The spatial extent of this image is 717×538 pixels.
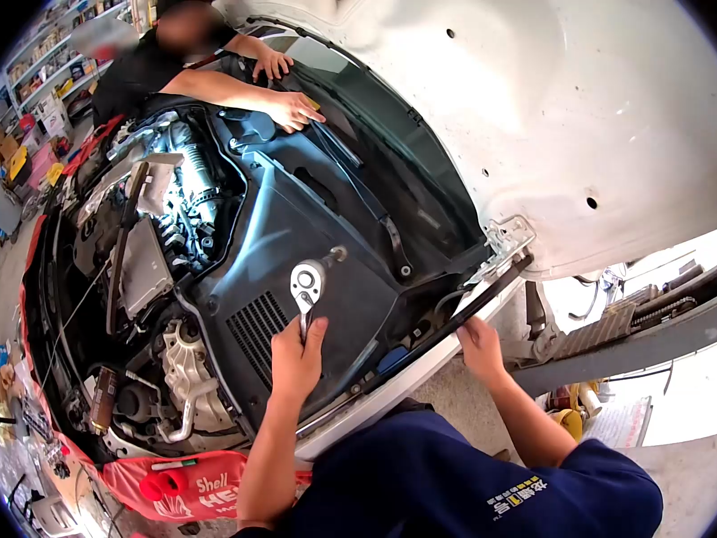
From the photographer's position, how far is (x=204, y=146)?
0.74 metres

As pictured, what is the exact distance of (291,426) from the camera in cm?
31.5

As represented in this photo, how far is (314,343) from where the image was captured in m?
0.34

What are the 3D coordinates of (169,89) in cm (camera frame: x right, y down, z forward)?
(-59.3, -57.7, 57.2)

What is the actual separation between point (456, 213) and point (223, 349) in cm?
66.4

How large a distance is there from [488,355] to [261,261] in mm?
463

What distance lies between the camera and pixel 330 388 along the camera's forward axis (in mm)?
517

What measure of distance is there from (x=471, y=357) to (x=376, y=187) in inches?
36.70

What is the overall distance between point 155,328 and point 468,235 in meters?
0.82

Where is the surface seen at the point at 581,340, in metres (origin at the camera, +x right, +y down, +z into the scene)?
(1.263, 0.384, 1.137)

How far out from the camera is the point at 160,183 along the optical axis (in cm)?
51.7

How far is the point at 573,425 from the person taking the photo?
4.333ft

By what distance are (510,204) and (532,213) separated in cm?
4.7

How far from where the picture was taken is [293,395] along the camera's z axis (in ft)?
1.03

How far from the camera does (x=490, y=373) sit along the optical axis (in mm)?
380

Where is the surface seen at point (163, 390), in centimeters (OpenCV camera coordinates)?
(-52.5, 31.7, 54.7)

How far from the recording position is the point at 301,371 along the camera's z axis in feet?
1.04

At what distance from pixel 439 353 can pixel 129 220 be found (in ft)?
2.83
